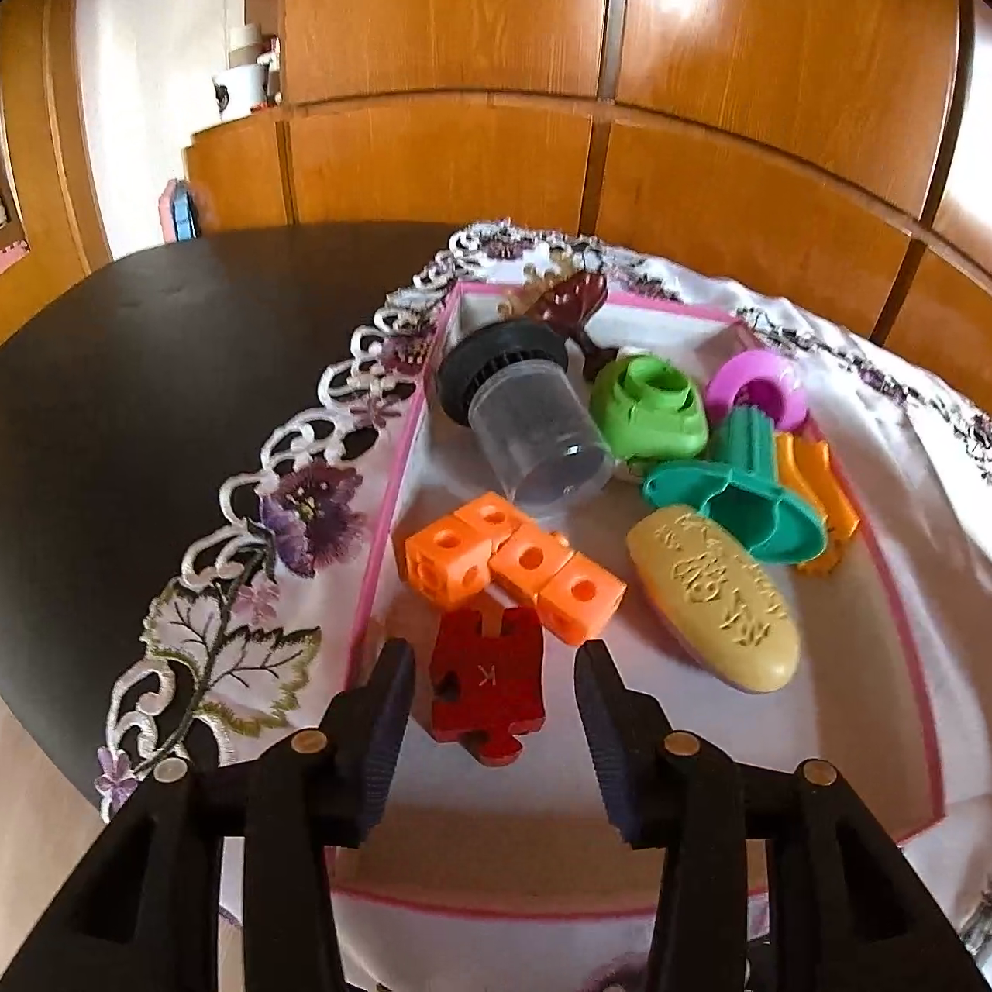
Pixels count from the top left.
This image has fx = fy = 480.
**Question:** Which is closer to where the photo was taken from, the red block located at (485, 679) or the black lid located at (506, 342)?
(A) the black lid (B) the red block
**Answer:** (B)

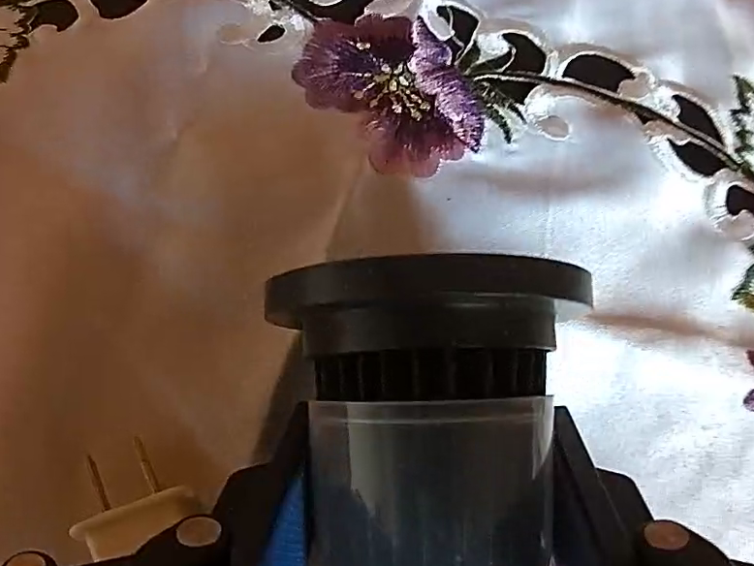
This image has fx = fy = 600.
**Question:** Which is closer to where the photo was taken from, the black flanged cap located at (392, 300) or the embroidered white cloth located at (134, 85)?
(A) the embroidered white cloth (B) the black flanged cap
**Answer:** (B)

